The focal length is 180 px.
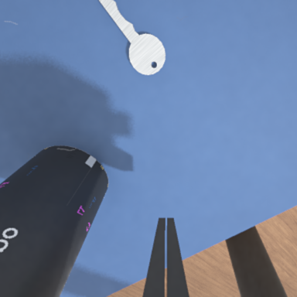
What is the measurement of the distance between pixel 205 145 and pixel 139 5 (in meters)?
0.10

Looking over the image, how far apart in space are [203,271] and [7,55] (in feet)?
5.95

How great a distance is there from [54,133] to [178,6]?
12.6 cm

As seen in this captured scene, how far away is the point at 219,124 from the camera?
0.13 m

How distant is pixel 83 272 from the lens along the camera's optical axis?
265 mm

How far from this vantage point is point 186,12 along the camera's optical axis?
0.10 metres

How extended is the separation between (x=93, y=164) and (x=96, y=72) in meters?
0.07

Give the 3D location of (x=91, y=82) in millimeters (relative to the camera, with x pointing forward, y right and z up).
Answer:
(129, -38, 46)

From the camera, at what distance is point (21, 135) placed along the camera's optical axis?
0.519ft

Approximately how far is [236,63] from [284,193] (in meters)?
0.13

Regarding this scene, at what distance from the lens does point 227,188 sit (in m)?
0.16

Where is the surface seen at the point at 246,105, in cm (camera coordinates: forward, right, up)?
(12.3, 7.1, 3.1)

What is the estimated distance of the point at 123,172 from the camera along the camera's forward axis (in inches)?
6.53

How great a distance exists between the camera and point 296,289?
1.49 metres

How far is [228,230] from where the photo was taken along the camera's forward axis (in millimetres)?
191

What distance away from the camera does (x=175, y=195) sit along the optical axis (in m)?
0.17

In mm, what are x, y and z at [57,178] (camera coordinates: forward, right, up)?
(122, -58, -19)
